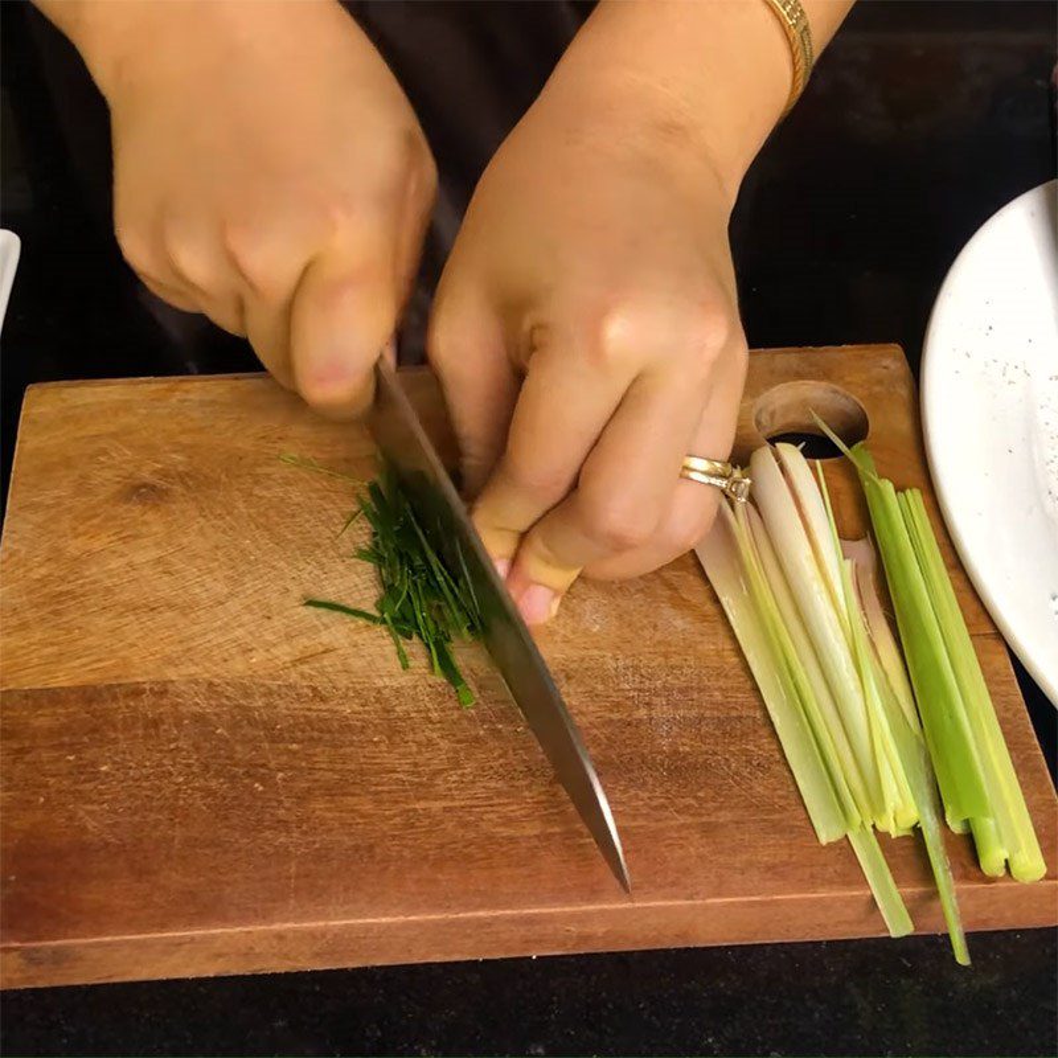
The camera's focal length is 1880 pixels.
Query: Give your best guess for how wide the lemongrass stalk seen at (x=907, y=766) is. Answer in cm. Digits only.
Result: 1.0
Query: Quick question, how long is the gold ring seen at (x=717, y=476) (cm)? Digits only.
Result: 2.1
